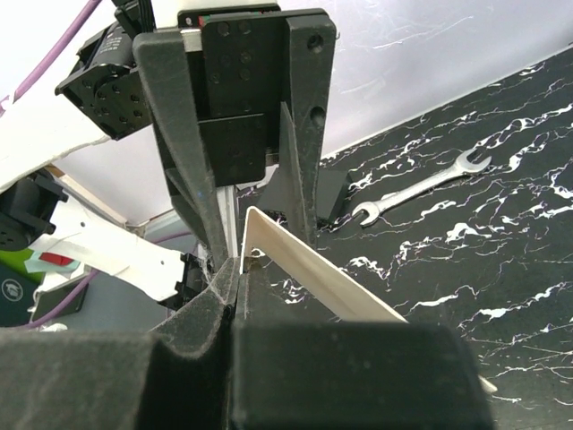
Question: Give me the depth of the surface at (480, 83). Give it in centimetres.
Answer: 71.5

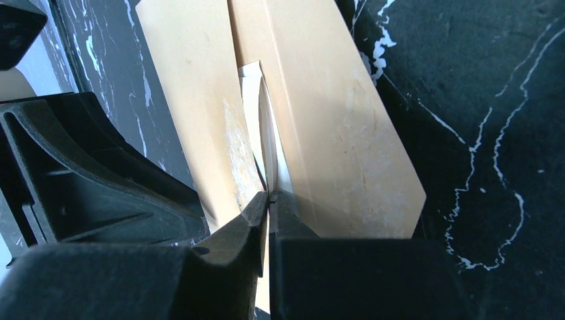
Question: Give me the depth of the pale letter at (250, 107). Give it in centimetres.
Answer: 13.5

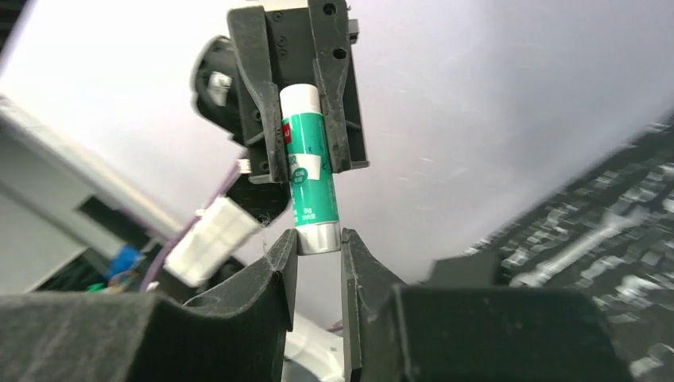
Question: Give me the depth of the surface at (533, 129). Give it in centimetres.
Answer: 67.5

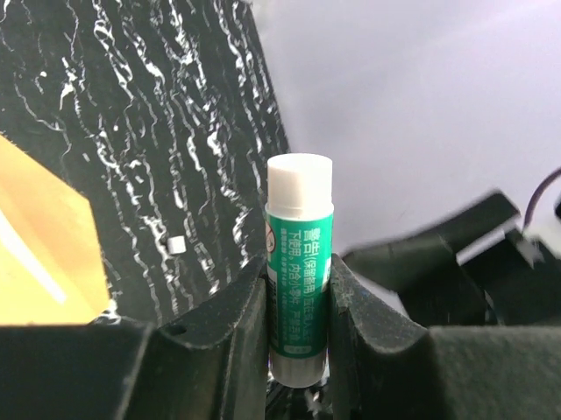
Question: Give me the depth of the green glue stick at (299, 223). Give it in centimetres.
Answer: 10.3

